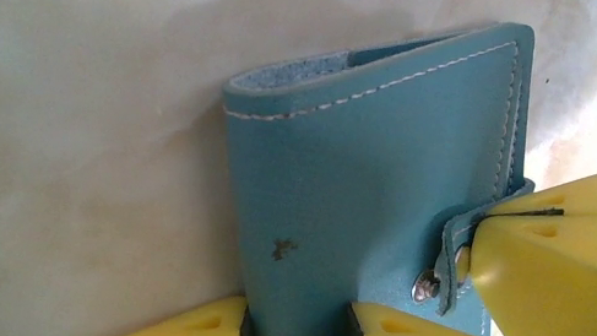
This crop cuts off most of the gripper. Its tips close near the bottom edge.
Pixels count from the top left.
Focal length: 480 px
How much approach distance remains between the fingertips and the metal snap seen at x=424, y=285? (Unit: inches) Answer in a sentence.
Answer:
Projected onto the approach axis, the distance from the fingertips to the metal snap seen at x=424, y=285 comes to 0.5 in.
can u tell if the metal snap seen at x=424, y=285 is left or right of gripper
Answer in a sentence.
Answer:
The side of the gripper that the metal snap seen at x=424, y=285 is on is the right.
